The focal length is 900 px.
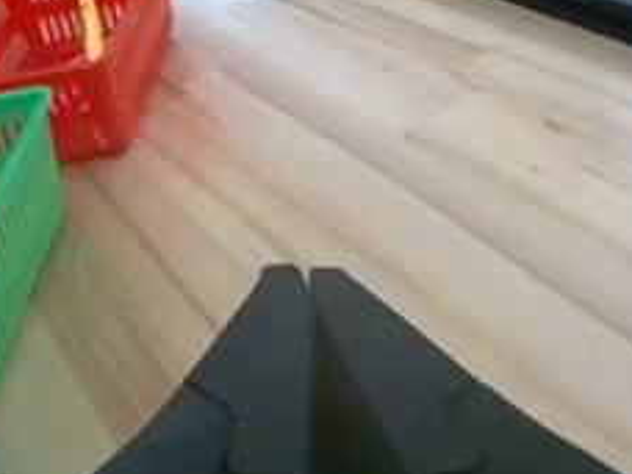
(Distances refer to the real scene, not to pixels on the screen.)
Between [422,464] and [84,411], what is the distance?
0.846 feet

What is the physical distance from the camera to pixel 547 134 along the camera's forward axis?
0.371 m

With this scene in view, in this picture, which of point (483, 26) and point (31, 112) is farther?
point (483, 26)

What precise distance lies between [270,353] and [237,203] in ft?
0.972

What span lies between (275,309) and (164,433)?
0.092 ft

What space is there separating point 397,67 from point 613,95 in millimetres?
100

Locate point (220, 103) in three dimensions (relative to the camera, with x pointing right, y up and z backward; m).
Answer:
(-0.048, 0.066, -0.441)

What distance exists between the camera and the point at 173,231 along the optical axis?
37.0 centimetres

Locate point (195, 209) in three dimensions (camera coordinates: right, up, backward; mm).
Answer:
(-52, 12, -379)

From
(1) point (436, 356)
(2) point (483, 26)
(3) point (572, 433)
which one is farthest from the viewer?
(2) point (483, 26)

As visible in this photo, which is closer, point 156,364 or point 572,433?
point 572,433

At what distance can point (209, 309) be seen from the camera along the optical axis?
1.082 feet

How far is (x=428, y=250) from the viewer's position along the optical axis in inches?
13.12

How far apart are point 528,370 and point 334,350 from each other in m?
0.212

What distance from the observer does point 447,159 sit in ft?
1.217

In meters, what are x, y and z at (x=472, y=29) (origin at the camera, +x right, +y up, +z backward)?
(0.076, 0.103, -0.447)

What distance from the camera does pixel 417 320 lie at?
0.308 metres

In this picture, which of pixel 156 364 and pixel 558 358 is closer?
pixel 558 358

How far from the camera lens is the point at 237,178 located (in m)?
0.388

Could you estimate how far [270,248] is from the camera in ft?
1.144

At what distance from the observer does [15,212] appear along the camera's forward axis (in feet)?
1.103

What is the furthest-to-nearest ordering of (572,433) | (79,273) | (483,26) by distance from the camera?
(483,26) > (79,273) > (572,433)
